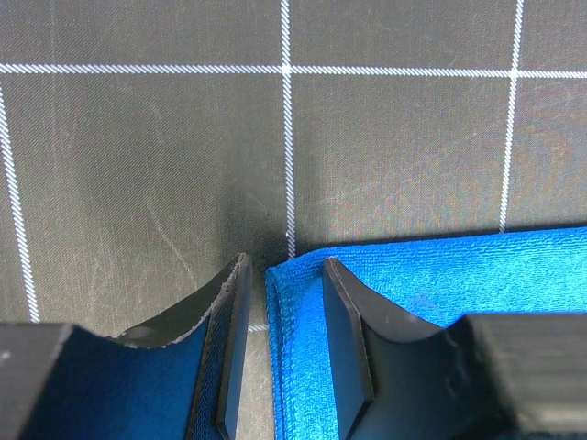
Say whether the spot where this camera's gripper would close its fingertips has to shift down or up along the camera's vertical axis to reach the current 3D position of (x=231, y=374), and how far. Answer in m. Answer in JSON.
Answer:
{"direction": "down", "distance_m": 0.023}

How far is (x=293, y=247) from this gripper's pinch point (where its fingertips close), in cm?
1.0

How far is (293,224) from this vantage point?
154 millimetres

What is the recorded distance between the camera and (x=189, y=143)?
0.463 ft

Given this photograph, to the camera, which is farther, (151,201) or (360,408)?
(151,201)

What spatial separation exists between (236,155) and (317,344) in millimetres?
89

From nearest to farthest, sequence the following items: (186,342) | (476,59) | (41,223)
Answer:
(186,342) → (41,223) → (476,59)

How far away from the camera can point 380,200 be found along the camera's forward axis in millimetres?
160

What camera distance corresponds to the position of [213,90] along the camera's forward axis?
0.139 meters

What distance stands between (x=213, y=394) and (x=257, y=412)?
102 millimetres

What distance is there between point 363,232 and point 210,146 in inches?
2.96

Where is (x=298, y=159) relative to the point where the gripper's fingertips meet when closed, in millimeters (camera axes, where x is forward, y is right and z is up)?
(1, 5, 44)

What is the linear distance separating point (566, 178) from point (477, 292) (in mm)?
73

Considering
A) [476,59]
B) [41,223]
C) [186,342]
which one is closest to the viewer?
[186,342]

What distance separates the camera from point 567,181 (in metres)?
0.176

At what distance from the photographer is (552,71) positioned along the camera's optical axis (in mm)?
164

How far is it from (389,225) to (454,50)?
0.263 ft

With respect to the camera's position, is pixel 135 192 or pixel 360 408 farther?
pixel 135 192

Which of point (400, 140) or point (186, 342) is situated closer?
point (186, 342)

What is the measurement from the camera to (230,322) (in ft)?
0.334

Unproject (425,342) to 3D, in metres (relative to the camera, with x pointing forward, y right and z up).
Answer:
(0.043, 0.016, -0.014)

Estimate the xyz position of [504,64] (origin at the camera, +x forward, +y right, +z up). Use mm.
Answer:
(159, 94, 70)

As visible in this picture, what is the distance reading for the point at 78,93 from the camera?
0.430 ft

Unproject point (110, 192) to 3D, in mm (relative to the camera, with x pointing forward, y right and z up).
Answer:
(139, -71, 12)

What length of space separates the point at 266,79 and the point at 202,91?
0.025 m

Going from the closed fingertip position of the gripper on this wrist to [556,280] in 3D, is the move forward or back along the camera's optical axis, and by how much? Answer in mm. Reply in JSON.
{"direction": "forward", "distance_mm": 26}

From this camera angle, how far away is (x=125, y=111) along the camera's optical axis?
135 mm
